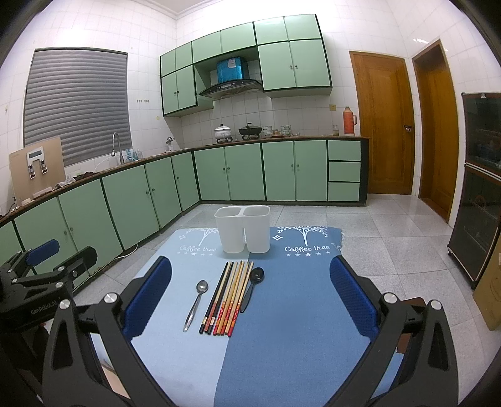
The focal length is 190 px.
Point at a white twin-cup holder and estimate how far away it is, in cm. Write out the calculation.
Location: (253, 218)
Opposite edges: (218, 229), (269, 229)
Apparent span = 269 - 218 = 51 px
Actual span ≈ 14.3 cm
Depth = focal length * actual span / apparent span = 190 * 14.3 / 51 = 53.3 cm
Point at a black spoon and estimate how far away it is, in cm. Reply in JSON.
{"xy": [256, 277], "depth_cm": 43.4}
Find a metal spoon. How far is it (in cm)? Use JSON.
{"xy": [202, 286], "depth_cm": 41.9}
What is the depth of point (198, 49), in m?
1.89
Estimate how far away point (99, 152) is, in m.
1.55
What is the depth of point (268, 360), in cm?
23.7
